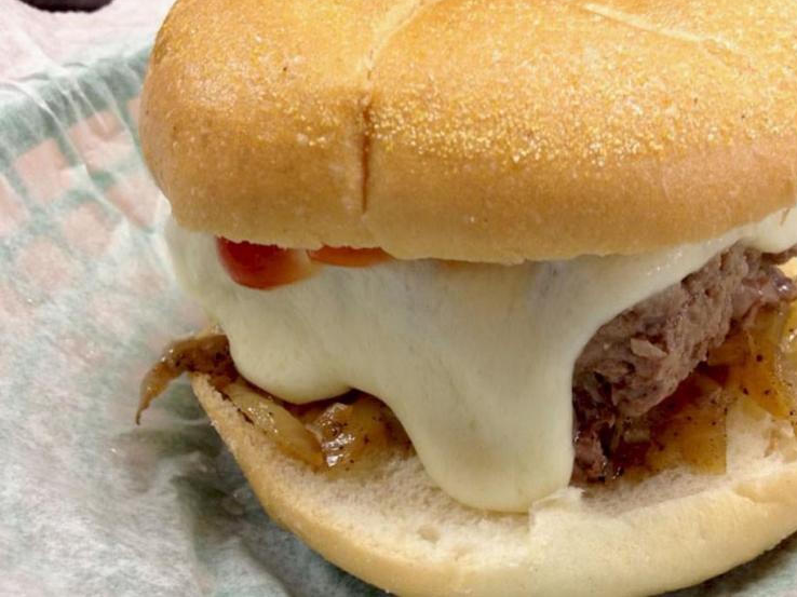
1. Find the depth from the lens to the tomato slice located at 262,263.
About 9.4 in.
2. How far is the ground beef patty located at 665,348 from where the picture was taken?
About 9.0 in.
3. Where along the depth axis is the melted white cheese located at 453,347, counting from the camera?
About 9.1 in.
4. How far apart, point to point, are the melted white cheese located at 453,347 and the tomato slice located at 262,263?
About 1.3 in.
